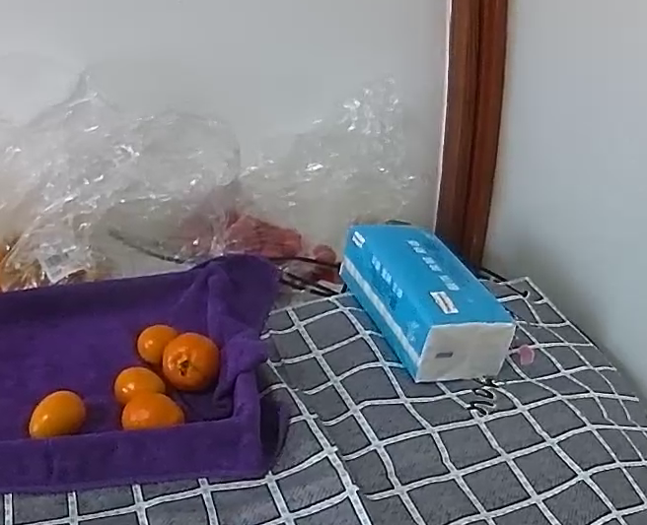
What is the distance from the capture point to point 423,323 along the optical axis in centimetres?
44.2

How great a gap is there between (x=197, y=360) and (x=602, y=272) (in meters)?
0.42

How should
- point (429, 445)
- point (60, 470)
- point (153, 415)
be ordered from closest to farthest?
point (60, 470) → point (153, 415) → point (429, 445)

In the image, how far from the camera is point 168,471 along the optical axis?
0.35m

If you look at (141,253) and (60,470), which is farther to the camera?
(141,253)

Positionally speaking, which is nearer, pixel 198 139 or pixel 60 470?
pixel 60 470

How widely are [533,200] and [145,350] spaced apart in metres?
0.48

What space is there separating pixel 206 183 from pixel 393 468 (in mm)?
292

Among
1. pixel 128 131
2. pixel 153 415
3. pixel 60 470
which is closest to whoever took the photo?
pixel 60 470

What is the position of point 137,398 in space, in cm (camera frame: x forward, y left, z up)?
(37.4, 12.0, -8.8)

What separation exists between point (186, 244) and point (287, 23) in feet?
0.94

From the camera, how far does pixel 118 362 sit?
453 mm

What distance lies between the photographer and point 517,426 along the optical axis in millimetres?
421

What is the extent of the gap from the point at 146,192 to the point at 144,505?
0.960 ft

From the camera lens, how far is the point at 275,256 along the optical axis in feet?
1.95

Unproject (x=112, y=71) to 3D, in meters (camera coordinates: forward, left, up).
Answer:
(0.609, 0.216, 0.214)

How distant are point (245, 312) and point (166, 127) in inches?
6.81

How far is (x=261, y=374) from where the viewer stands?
45.6cm

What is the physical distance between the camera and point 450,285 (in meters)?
0.48

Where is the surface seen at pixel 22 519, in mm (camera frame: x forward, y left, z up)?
(315, 182, -156)

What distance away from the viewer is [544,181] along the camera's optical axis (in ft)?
2.18

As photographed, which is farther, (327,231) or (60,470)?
(327,231)

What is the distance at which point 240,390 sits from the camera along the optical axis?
396mm
